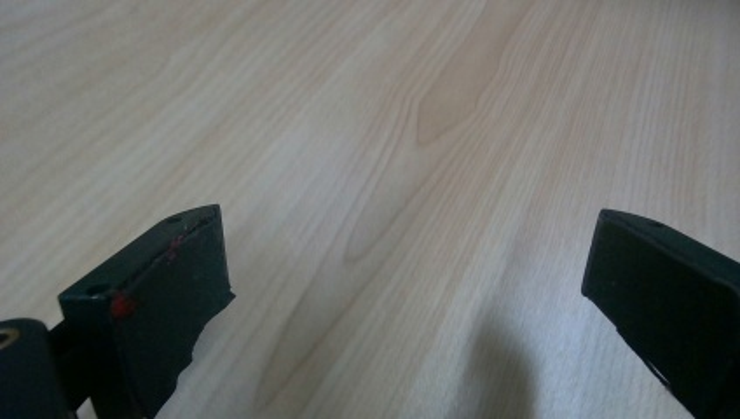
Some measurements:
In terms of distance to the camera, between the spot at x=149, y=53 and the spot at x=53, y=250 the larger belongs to the spot at x=149, y=53.
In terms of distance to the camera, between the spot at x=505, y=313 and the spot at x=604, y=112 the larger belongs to the spot at x=604, y=112.
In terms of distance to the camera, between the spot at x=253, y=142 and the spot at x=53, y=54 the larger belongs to the spot at x=53, y=54.
